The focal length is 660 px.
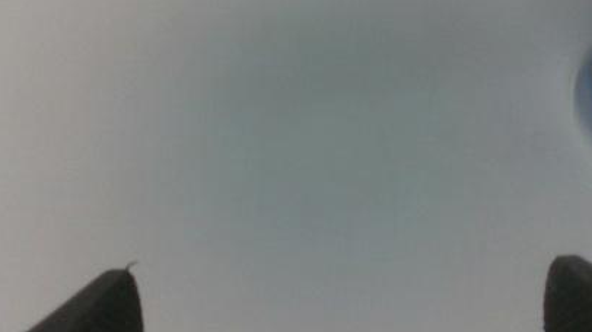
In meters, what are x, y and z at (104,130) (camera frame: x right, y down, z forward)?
(-0.108, -0.020, 0.379)

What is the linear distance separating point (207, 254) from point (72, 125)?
0.374 ft

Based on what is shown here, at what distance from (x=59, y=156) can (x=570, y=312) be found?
32.2cm

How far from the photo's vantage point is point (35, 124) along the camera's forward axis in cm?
38.4

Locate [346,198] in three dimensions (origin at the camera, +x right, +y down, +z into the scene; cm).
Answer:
(2.7, 1.7, 34.7)

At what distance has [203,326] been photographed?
327 millimetres

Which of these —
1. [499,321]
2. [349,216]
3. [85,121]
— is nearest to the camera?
[499,321]

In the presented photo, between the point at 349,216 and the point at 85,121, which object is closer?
the point at 349,216

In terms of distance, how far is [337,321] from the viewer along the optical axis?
12.68 inches

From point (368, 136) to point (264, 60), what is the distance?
0.261ft

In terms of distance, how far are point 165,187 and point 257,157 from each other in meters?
0.051

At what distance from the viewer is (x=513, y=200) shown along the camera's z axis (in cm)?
33.7

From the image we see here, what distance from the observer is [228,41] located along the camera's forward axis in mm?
397

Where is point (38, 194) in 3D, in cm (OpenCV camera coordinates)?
(-13.8, 1.5, 36.5)

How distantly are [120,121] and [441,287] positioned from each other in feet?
0.654

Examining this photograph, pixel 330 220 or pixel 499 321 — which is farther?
pixel 330 220

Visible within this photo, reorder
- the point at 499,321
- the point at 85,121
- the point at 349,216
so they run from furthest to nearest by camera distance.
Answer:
the point at 85,121
the point at 349,216
the point at 499,321

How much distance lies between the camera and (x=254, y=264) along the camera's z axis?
0.337m

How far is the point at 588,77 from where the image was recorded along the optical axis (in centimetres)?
36.0

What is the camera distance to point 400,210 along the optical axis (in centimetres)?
34.1

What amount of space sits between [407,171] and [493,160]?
0.046 m

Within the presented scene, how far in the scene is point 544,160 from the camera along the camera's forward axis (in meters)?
0.343
